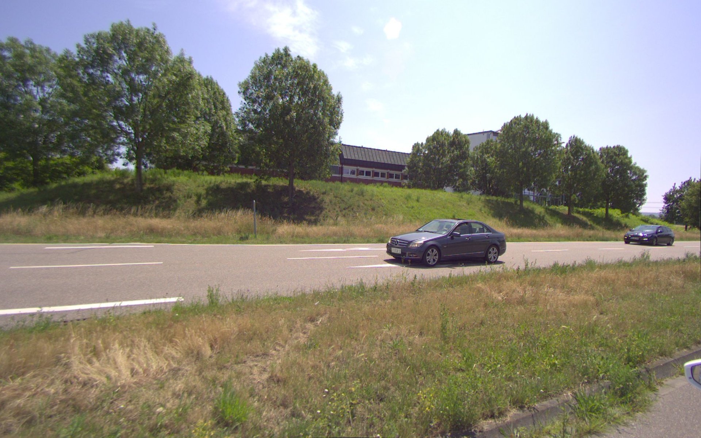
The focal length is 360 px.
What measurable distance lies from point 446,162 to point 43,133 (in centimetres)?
3861

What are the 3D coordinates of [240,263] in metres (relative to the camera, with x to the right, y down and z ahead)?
(-2.93, 1.04, 9.33)

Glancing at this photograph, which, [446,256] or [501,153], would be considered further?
[501,153]

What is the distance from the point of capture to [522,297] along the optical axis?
5669mm

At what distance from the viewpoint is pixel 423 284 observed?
21.3 feet

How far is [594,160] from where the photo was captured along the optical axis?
43.4 metres

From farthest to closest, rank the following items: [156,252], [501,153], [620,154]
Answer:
[620,154] > [501,153] > [156,252]

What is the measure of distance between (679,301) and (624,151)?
53.9 meters

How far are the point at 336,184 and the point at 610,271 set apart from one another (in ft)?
84.3

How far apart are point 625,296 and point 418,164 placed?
1652 inches

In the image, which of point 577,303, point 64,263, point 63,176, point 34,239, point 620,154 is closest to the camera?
point 577,303

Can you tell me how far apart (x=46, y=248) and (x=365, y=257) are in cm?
932

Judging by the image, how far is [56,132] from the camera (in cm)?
2494

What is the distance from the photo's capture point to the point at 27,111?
21889mm

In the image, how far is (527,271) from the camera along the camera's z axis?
8226 mm

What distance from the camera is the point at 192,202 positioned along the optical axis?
2337 centimetres

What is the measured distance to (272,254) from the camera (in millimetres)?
10972

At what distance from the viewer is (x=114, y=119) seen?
21.2 metres

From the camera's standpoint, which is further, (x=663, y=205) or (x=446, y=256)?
(x=663, y=205)

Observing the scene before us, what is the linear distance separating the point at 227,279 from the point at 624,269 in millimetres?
9427

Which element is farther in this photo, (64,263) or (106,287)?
(64,263)

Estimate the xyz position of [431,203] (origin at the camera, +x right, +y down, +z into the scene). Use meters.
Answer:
(7.45, -1.64, 34.02)

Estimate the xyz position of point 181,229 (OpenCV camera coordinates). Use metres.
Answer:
(-7.47, 0.34, 15.61)
